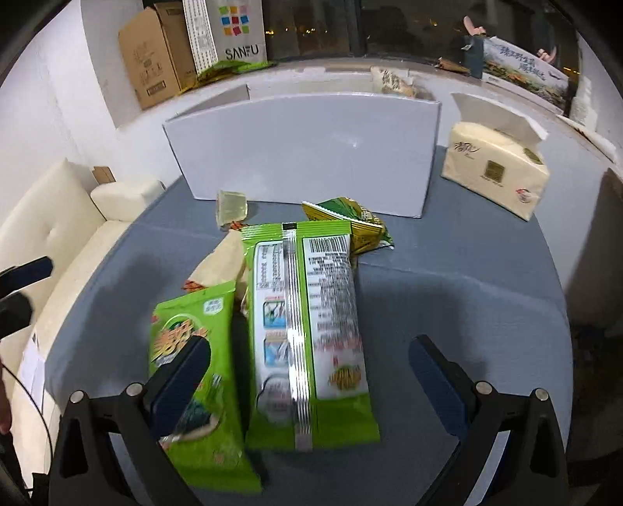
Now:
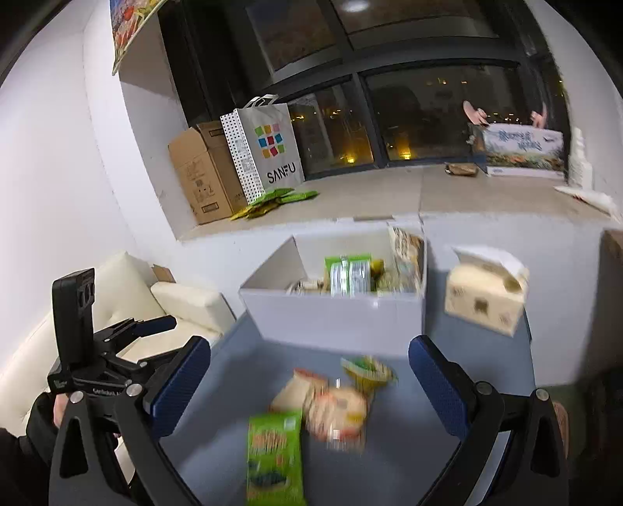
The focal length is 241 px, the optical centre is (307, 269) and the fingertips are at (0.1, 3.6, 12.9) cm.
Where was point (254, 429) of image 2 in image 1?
[159, 321]
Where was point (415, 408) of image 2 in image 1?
[415, 279]
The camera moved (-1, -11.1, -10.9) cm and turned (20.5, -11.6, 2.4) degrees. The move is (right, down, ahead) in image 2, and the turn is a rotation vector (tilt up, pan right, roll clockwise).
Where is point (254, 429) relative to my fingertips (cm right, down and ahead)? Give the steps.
In image 1: (159, 321)
Lens distortion: too large to triangulate
Estimated depth: about 26.4 cm
Right of the camera: about -7.0 cm
Down from the camera: about 21.4 cm
Offset = (right, down, depth) - fingertips = (-7.0, 21.4, 26.4) - (0.1, 3.6, 12.9) = (-7.1, 17.8, 13.5) cm
Between the fingers? no
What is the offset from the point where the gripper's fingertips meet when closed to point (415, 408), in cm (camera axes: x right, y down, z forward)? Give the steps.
In image 1: (415, 279)
Lens distortion: too large to triangulate
Estimated depth: about 24.5 cm
Right of the camera: about 13.8 cm
Down from the camera: about 17.6 cm
Offset = (right, down, depth) - fingertips = (13.8, 17.6, 24.5) - (0.1, 3.6, 12.9) = (13.7, 14.0, 11.6) cm
Between the fingers? no
